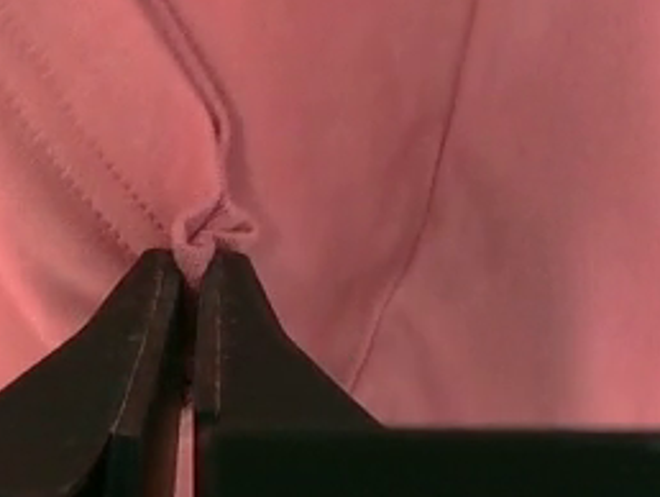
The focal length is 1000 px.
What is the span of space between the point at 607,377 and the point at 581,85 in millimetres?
52

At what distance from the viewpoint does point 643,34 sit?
16.4cm

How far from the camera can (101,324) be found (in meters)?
0.112

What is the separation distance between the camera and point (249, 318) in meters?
0.115

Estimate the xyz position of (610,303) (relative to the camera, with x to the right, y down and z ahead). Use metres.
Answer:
(0.047, 0.009, 0.179)

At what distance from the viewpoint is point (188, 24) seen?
0.165 meters

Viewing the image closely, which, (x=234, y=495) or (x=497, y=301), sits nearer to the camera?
(x=234, y=495)

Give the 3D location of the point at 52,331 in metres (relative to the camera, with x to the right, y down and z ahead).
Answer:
(-0.051, 0.015, 0.181)

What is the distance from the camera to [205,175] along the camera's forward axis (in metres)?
0.168

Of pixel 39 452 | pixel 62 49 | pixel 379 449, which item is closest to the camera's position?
pixel 379 449

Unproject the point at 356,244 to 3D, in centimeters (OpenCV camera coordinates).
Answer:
(0.4, -0.1, 17.6)

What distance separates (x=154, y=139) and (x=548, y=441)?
0.450 ft

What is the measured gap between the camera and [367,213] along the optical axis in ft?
0.574

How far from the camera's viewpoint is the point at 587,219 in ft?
0.574

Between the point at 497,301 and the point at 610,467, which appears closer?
the point at 610,467

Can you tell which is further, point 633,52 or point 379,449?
point 633,52

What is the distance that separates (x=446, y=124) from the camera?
0.172 metres

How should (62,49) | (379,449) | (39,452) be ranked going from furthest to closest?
(62,49)
(39,452)
(379,449)

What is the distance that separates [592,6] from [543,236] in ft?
0.130

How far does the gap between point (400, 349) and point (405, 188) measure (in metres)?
0.030

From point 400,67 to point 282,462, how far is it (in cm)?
13.8

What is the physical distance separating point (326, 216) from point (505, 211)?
3.1 centimetres

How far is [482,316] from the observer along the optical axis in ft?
0.595
